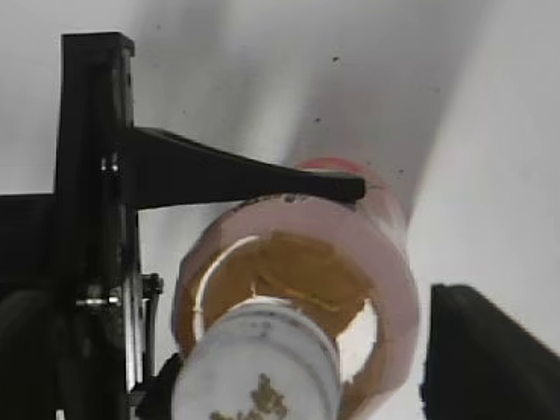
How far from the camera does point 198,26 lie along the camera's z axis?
34.3cm

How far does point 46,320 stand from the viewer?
0.114 m

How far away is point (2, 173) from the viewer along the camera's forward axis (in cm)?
36.9

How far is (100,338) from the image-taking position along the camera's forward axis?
217 mm

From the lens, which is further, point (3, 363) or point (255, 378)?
point (255, 378)

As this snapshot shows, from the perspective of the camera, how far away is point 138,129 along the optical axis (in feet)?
0.688

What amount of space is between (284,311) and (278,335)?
0.41 inches

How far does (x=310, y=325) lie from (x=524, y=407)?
5.9cm

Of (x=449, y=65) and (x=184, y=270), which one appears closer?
(x=184, y=270)

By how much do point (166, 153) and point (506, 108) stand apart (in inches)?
7.08

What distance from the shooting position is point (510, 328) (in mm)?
104

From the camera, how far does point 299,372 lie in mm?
129

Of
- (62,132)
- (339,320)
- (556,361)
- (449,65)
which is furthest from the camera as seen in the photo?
(449,65)

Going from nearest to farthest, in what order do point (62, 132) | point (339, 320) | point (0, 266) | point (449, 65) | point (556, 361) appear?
point (556, 361) < point (339, 320) < point (0, 266) < point (62, 132) < point (449, 65)

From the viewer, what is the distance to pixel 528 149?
32.9 centimetres

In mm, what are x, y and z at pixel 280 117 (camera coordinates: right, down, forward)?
(0, -43, 344)

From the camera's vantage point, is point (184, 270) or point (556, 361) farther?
point (184, 270)

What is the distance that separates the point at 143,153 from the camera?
20.7 centimetres

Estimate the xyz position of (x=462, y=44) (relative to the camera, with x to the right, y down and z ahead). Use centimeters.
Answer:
(7.9, -7.2, 32.7)

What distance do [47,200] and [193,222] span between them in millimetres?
149

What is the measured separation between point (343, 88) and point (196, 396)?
229 mm

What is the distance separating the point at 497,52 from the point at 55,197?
0.207 metres

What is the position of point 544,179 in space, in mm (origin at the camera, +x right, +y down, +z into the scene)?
(115, -13, 330)
